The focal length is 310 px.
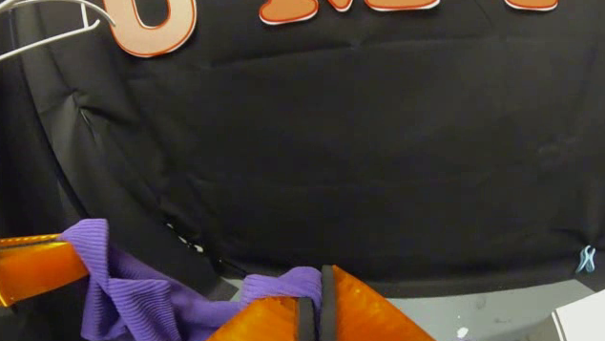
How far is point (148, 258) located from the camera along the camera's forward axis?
0.69m

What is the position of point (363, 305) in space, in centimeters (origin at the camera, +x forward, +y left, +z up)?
(10.8, -2.3, -5.8)

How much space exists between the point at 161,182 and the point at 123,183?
0.309 feet

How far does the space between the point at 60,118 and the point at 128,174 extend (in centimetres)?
22.5

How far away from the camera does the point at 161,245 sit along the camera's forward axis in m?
0.71

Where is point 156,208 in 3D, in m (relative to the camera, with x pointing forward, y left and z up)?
(0.698, 0.353, -0.106)

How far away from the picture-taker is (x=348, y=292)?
4.64 inches

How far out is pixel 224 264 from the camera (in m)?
0.80

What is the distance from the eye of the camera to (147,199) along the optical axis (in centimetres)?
68.1

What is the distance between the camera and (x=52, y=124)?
53.4 centimetres

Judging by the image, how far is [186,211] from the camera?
2.361 ft

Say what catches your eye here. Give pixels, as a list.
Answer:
- hangers [12,4]
- cloth [136,301]

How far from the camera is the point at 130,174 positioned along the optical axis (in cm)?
64.9
